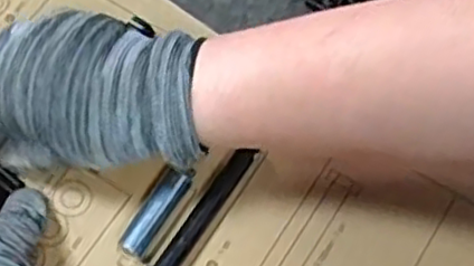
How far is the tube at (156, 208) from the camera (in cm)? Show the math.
Endpoints: (181, 171), (126, 257)
Physical size: about 5.3 cm
Apparent size = sqrt((181 - 126)^2 + (257 - 171)^2) = 102 px
Focal length: about 760 px
Distance from the camera = focal length * physical size / apparent size = 760 * 5.3 / 102 = 39.5 cm
